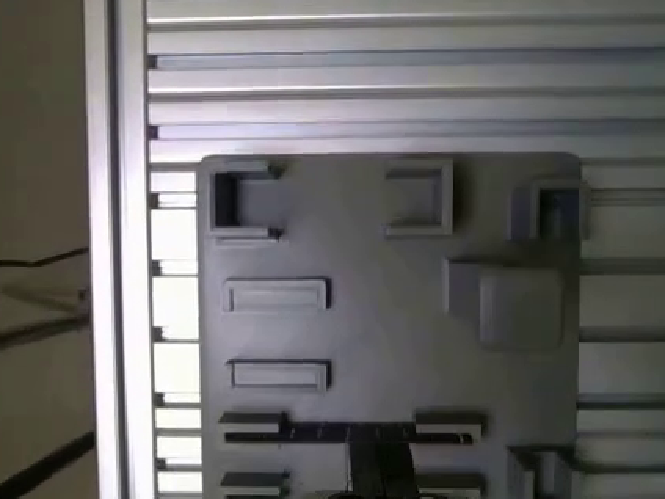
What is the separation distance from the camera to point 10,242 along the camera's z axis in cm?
116.5

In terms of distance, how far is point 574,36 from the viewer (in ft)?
1.166

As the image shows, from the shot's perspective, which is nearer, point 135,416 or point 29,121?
point 135,416

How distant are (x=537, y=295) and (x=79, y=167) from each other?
1.101m

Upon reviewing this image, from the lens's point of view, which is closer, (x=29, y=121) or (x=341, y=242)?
(x=341, y=242)

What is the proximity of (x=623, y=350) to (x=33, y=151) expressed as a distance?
1109mm

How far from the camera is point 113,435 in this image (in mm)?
364

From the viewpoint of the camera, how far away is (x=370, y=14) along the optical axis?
0.360m

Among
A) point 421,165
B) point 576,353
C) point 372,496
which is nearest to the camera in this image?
point 372,496

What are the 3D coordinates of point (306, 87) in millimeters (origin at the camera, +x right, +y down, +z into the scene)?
(-15, -93, 364)

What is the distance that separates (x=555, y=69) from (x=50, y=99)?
3.421ft

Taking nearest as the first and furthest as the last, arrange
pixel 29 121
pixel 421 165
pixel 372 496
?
pixel 372 496 < pixel 421 165 < pixel 29 121

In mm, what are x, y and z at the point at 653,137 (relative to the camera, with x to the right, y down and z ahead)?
(181, -63, 354)

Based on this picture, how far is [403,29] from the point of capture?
1.180 feet

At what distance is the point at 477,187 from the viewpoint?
0.352 meters

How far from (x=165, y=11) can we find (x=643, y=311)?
325mm

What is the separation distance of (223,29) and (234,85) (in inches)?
1.29

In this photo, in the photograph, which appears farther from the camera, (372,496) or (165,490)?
(165,490)

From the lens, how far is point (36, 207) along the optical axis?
1.161 meters

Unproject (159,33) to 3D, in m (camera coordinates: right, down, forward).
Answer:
(-0.100, -0.124, 0.366)

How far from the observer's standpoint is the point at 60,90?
1.156 meters

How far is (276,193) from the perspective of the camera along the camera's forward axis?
0.356 m

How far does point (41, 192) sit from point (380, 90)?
3.224ft
